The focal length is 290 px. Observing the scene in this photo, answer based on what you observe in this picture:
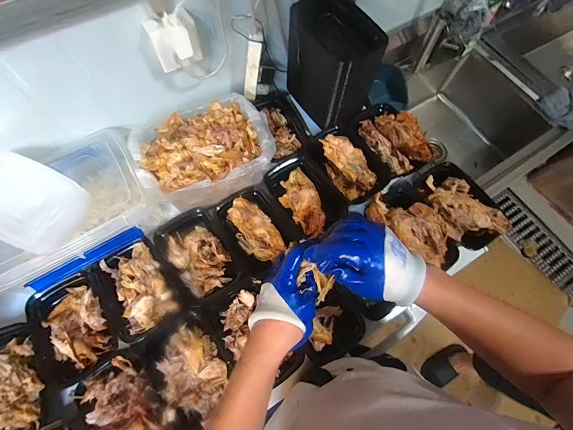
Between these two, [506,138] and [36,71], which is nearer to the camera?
[36,71]

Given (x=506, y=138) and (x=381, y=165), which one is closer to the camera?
(x=381, y=165)

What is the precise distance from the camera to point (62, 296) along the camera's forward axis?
66.6 centimetres

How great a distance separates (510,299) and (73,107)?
2.249 meters

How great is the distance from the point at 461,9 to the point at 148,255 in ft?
3.683

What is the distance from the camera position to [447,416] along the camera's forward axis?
1.040 feet

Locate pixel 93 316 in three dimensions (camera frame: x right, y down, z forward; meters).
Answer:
(-0.408, 0.213, 0.619)

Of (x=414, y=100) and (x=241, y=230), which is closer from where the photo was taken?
(x=241, y=230)

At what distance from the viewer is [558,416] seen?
37.8 cm

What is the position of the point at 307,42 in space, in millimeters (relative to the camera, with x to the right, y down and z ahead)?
(46, -382, 651)

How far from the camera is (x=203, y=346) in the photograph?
590mm

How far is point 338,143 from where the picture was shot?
669mm

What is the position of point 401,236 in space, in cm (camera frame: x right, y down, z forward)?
(24.6, 4.5, 62.8)

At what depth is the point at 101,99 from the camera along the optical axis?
0.643 meters

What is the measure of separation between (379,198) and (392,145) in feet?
0.666

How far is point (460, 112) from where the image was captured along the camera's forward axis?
1.369 meters

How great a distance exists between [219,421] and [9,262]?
607mm

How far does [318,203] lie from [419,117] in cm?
110.9

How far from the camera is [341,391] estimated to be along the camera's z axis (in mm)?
411

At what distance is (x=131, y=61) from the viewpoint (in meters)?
0.609

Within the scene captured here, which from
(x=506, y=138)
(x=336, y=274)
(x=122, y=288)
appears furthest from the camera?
(x=506, y=138)

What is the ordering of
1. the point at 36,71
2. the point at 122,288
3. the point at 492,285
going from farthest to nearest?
the point at 492,285, the point at 122,288, the point at 36,71

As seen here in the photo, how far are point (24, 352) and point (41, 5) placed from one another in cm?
63.1
